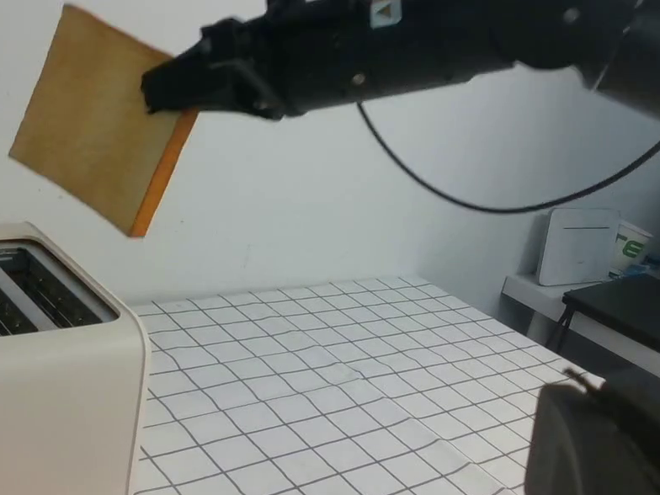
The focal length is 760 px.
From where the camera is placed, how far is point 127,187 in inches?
17.96

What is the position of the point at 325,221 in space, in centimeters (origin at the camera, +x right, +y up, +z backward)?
(-0.6, 3.5, -103.5)

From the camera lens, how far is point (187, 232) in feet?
2.959

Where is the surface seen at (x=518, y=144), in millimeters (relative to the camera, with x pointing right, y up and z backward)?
(296, 162, -1212)

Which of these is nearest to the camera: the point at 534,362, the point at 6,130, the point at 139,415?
the point at 139,415

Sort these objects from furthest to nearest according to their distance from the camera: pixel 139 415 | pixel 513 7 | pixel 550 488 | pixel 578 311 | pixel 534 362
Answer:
pixel 578 311
pixel 534 362
pixel 139 415
pixel 513 7
pixel 550 488

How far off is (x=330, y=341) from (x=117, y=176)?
50.2 centimetres

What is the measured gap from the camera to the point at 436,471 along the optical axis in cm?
70.7

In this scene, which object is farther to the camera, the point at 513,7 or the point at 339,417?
the point at 339,417

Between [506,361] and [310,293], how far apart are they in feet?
0.896

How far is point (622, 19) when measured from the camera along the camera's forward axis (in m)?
0.360

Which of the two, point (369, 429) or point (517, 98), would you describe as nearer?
point (369, 429)

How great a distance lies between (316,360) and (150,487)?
1.012 feet

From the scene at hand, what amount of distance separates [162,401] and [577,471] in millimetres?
650

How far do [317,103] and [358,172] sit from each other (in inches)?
24.11

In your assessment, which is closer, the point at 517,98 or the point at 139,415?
the point at 139,415

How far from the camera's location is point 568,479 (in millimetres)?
98

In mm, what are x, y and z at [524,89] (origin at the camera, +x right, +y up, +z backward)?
(293, 238, -1164)

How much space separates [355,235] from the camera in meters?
1.085

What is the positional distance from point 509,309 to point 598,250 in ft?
0.690

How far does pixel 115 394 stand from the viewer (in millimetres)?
473

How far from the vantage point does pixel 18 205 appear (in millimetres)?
761

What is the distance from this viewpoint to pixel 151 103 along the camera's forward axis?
0.440 metres
